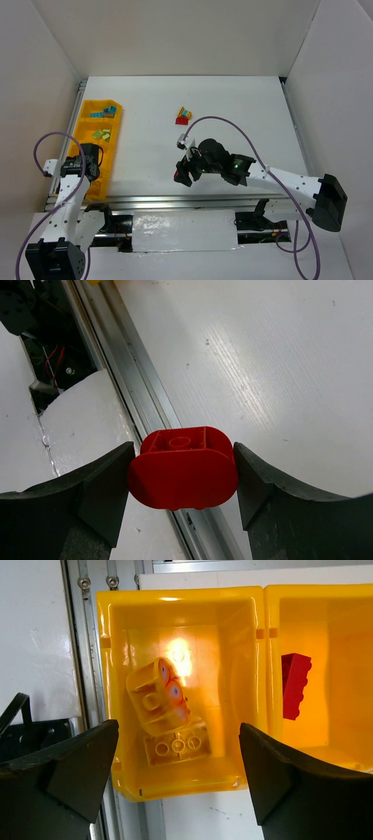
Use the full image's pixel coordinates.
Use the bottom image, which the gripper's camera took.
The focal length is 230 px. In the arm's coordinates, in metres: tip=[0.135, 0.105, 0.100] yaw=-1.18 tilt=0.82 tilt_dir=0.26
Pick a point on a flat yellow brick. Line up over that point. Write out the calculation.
Flat yellow brick: at (178, 745)
Going straight down, the gripper lands at: (172, 717)
Offset right in the image ≈ 0.008 m
Offset up in the image ≈ -0.031 m
Image right, in the arm's axes = (cos(yaw), sin(yaw)) = (cos(-1.18), sin(-1.18)) = (0.381, -0.925)
Image up, in the arm's axes = (-sin(yaw), cos(yaw)) = (0.925, 0.381)
Move = offset right × image right + offset up × image up = 0.008 × (0.381, -0.925) + (-0.031) × (0.925, 0.381) = (-0.026, -0.019) m
New position = tip + move = (0.135, 0.105) + (-0.026, -0.019) = (0.109, 0.086) m
Distance to move = √((-0.026)² + (-0.019)²) = 0.032 m
Lined up before the move (within 0.02 m)? 0.032 ≥ 0.02, so no
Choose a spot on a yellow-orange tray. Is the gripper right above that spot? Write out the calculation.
Yellow-orange tray: at (119, 787)
Going straight down, the gripper lands at: (172, 717)
Offset right in the image ≈ -0.042 m
Offset up in the image ≈ -0.052 m
Image right, in the arm's axes = (cos(yaw), sin(yaw)) = (cos(-1.18), sin(-1.18)) = (0.381, -0.925)
Image up, in the arm's axes = (-sin(yaw), cos(yaw)) = (0.925, 0.381)
Move = offset right × image right + offset up × image up = -0.042 × (0.381, -0.925) + (-0.052) × (0.925, 0.381) = (-0.064, 0.019) m
New position = tip + move = (0.135, 0.105) + (-0.064, 0.019) = (0.071, 0.124) m
Distance to move = √((-0.064)² + 0.019²) = 0.067 m
Lined up (within 0.02 m)? 0.067 ≥ 0.02, so no
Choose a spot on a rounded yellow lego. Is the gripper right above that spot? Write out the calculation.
Rounded yellow lego: at (157, 697)
Going straight down, the gripper lands at: (172, 717)
Offset right in the image ≈ -0.012 m
Offset up in the image ≈ 0.017 m
Image right, in the arm's axes = (cos(yaw), sin(yaw)) = (cos(-1.18), sin(-1.18)) = (0.381, -0.925)
Image up, in the arm's axes = (-sin(yaw), cos(yaw)) = (0.925, 0.381)
Move = offset right × image right + offset up × image up = -0.012 × (0.381, -0.925) + 0.017 × (0.925, 0.381) = (0.011, 0.018) m
New position = tip + move = (0.135, 0.105) + (0.011, 0.018) = (0.146, 0.123) m
Distance to move = √(0.011² + 0.018²) = 0.021 m
Lined up (within 0.02 m)? 0.021 ≥ 0.02, so no
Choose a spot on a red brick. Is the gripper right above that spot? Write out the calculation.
Red brick: at (294, 685)
Going straight down, the gripper lands at: (172, 717)
Offset right in the image ≈ 0.119 m
Offset up in the image ≈ 0.029 m
Image right, in the arm's axes = (cos(yaw), sin(yaw)) = (cos(-1.18), sin(-1.18)) = (0.381, -0.925)
Image up, in the arm's axes = (-sin(yaw), cos(yaw)) = (0.925, 0.381)
Move = offset right × image right + offset up × image up = 0.119 × (0.381, -0.925) + 0.029 × (0.925, 0.381) = (0.072, -0.099) m
New position = tip + move = (0.135, 0.105) + (0.072, -0.099) = (0.207, 0.006) m
Distance to move = √(0.072² + (-0.099)²) = 0.122 m
Lined up (within 0.02 m)? 0.122 ≥ 0.02, so no
